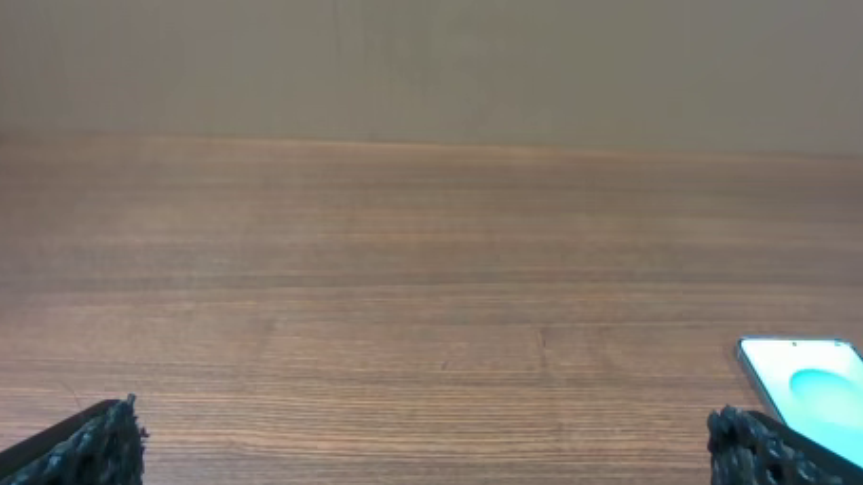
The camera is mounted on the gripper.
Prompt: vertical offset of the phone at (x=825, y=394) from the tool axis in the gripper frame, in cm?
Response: 16.3 cm down.

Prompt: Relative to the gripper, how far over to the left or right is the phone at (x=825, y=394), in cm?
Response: 21.2 cm right.

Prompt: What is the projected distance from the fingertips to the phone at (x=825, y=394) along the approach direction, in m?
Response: 0.190 m.

